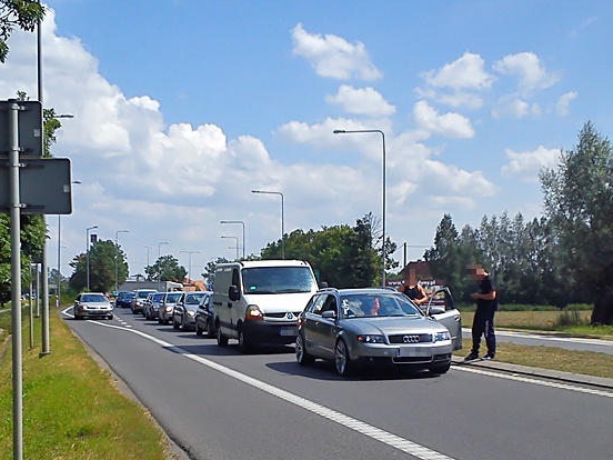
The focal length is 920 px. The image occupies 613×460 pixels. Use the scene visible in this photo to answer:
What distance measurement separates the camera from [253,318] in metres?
21.4

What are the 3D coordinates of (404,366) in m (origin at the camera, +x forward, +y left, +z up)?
(14.97, -1.60, -2.22)

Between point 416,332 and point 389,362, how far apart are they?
2.24ft

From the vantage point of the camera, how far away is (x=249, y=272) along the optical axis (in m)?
23.0

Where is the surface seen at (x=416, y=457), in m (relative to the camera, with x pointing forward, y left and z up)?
(8.29, -1.00, -2.06)

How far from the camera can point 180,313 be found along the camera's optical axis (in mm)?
38023

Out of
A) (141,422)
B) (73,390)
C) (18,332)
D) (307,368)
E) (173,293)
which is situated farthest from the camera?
(173,293)

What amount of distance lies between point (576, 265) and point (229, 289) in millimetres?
31993

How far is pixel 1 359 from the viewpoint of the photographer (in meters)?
24.9

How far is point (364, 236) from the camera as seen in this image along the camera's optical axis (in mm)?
58598

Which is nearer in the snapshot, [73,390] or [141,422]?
[141,422]

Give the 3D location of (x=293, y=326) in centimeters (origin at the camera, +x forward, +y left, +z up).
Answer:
(2132, 30, -224)

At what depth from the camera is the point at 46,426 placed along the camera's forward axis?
33.4 feet

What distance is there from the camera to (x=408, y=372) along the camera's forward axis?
51.9 ft

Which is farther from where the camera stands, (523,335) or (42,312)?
(523,335)

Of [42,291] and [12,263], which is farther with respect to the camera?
[42,291]

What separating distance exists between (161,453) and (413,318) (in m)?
8.14

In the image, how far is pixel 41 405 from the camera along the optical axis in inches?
473

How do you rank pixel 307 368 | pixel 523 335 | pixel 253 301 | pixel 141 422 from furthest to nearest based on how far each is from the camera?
1. pixel 523 335
2. pixel 253 301
3. pixel 307 368
4. pixel 141 422

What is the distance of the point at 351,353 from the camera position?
15.1 metres

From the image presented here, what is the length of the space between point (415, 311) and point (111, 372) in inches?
240

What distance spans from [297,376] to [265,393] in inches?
105

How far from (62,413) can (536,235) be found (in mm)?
69474
